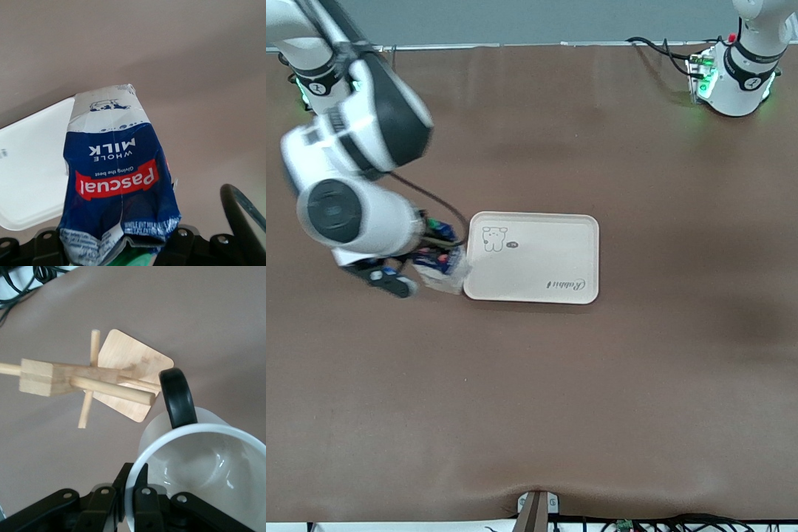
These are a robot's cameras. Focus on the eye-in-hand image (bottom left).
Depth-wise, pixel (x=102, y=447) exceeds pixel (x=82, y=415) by 0.246 meters.
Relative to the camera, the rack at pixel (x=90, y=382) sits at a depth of 0.182 meters.
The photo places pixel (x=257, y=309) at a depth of 0.429 meters.
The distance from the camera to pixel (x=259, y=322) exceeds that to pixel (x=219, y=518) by 0.339 meters.
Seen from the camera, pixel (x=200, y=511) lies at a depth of 0.097 meters.
